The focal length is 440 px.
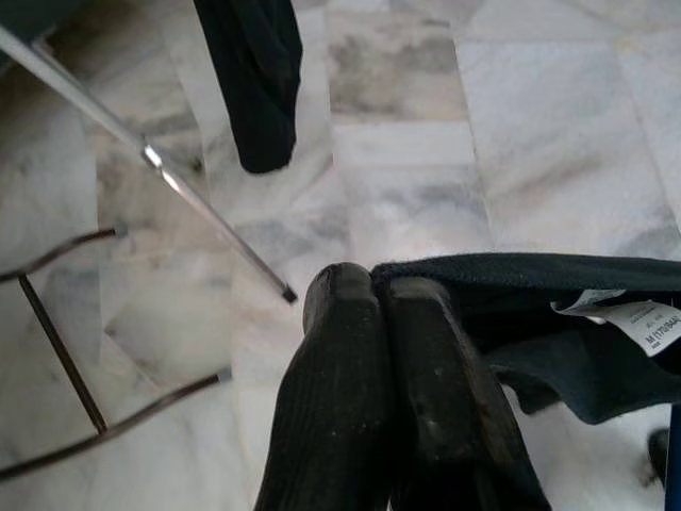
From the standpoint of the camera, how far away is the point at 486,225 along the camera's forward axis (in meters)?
0.841

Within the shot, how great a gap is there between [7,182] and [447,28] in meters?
1.216

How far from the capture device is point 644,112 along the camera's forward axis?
0.856 m

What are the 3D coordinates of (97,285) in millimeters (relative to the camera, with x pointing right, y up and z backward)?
(-563, -67, -968)

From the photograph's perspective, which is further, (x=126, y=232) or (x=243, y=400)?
(x=126, y=232)

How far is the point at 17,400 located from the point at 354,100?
990 millimetres

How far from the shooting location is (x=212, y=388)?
842 millimetres

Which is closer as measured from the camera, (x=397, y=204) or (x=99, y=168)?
(x=397, y=204)

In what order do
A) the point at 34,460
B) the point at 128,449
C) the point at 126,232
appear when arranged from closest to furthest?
the point at 34,460 → the point at 128,449 → the point at 126,232

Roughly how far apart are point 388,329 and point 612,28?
1155 millimetres

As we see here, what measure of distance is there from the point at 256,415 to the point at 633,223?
2.606 feet

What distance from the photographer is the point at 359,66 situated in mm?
1035

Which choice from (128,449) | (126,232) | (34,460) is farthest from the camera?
(126,232)

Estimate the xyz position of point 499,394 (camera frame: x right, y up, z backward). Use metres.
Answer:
(0.023, -0.020, -0.063)

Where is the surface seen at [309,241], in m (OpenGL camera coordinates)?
(-0.075, 0.031, -0.903)

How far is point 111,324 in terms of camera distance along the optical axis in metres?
0.925

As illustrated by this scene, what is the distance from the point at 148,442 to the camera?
837mm

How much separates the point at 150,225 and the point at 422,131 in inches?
25.95

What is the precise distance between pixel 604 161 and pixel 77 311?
116.4 centimetres

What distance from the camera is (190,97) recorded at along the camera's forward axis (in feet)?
3.672

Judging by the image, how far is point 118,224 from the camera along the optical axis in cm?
101.7

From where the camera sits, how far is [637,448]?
0.655m
